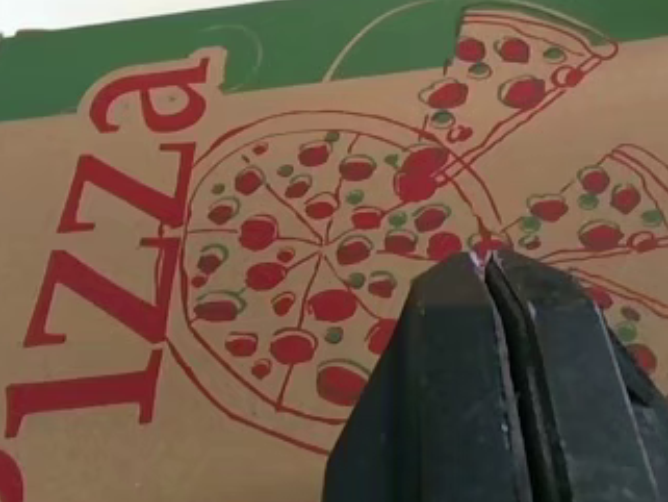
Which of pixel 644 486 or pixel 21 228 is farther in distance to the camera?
pixel 21 228

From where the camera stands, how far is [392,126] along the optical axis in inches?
7.42

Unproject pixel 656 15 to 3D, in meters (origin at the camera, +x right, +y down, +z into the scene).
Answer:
(0.081, -0.059, 0.197)

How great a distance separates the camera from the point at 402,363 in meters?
0.07

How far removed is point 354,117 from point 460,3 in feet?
0.16

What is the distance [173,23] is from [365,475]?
0.637ft

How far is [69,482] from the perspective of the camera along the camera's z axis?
14.6 cm

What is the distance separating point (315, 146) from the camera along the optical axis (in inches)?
7.49

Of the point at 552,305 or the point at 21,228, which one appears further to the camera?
the point at 21,228

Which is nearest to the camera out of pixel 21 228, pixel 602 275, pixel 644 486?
pixel 644 486

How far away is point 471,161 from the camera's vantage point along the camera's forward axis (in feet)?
0.59

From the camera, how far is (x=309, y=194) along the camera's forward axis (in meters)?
0.18

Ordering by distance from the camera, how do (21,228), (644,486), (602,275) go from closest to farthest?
(644,486) → (602,275) → (21,228)

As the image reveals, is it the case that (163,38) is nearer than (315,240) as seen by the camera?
No

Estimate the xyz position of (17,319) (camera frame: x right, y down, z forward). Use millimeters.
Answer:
(-65, 14, 176)

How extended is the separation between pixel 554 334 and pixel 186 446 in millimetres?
91

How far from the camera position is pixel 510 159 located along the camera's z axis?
0.18 metres

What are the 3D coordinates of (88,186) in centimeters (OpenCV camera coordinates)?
(-5.8, -1.6, 20.0)

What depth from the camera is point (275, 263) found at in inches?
6.84

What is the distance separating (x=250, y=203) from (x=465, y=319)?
118 mm

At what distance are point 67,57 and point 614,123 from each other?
0.503ft

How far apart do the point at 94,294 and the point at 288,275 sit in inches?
1.64

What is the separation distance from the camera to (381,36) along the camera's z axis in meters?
0.21
